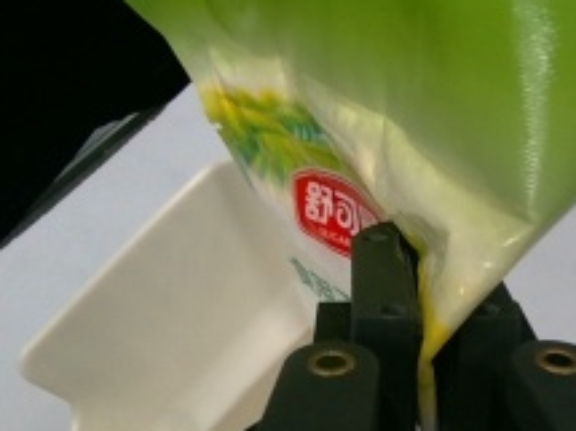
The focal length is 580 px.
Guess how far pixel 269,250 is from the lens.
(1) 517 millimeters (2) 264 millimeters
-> 2
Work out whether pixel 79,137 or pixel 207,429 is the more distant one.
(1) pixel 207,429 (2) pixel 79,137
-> 2
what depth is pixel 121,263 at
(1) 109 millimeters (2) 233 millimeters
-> 2
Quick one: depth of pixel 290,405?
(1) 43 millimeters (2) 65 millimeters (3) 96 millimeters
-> 2
